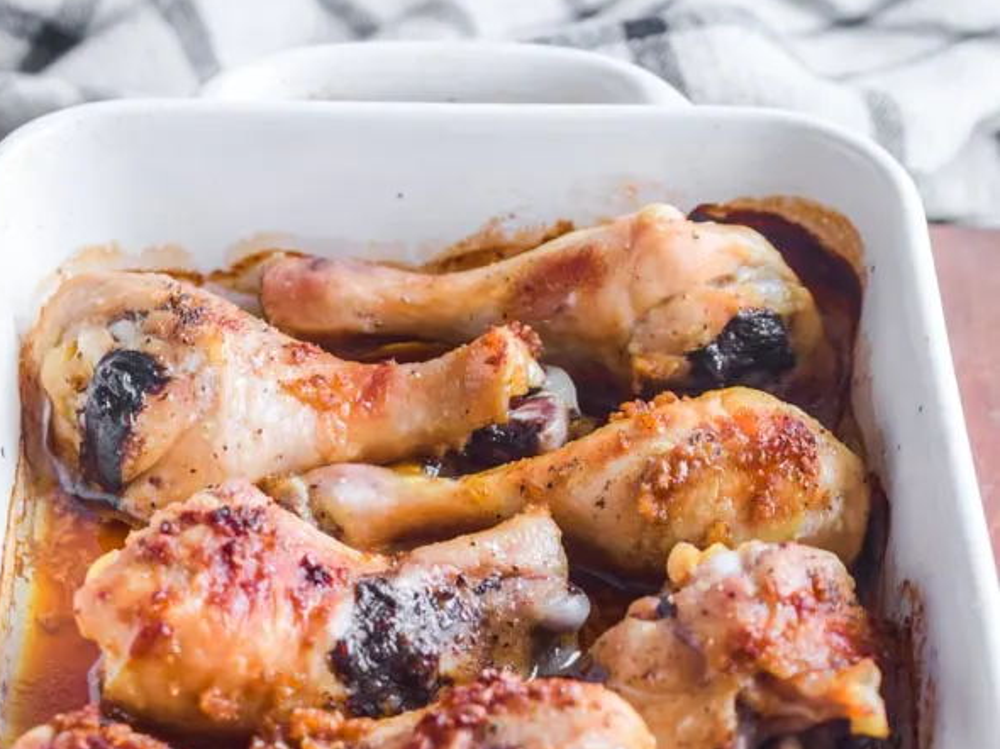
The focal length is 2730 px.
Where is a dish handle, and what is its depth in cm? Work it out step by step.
Pixel: (439, 77)
Edges: (211, 80), (683, 97)
Apparent size = sqrt((683 - 211)**2 + (97 - 80)**2) = 472 px
Actual size ~ 11.4 cm
Depth = focal length * actual size / apparent size = 2730 * 11.4 / 472 = 65.9 cm
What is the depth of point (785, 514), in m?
0.577
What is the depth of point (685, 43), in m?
0.745
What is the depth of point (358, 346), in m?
0.642
